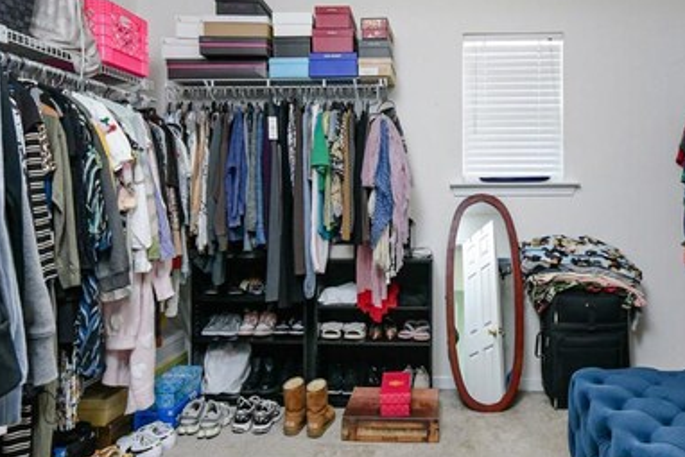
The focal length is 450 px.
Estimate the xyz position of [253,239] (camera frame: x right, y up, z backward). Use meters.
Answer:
(-0.44, -0.05, -2.46)

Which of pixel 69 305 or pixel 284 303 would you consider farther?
pixel 284 303

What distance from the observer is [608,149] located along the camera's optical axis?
240 centimetres

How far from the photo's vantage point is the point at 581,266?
7.57 feet

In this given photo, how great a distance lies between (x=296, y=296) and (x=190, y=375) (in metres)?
0.74

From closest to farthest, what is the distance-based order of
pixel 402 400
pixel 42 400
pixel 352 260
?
1. pixel 42 400
2. pixel 402 400
3. pixel 352 260

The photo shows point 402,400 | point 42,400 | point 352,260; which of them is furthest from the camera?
point 352,260

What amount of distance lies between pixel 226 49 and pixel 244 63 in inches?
4.4

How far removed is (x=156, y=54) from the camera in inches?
114

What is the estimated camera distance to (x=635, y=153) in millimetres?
2372

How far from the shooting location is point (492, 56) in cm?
253

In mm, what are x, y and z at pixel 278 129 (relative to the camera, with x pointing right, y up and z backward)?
(-309, 522, -2389)

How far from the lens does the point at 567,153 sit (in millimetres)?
2468

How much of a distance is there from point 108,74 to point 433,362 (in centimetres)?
224

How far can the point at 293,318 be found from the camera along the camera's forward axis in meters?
2.67

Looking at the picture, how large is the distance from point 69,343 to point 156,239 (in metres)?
0.51

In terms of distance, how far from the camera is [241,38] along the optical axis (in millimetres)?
2385

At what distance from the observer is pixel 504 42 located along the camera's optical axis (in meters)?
2.51

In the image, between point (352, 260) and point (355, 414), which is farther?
point (352, 260)

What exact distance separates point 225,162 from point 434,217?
1.21 m

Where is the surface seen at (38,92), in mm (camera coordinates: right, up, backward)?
(-1079, 506, -1798)

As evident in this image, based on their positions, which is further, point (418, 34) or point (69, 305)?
point (418, 34)

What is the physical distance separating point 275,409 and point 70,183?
4.72 feet
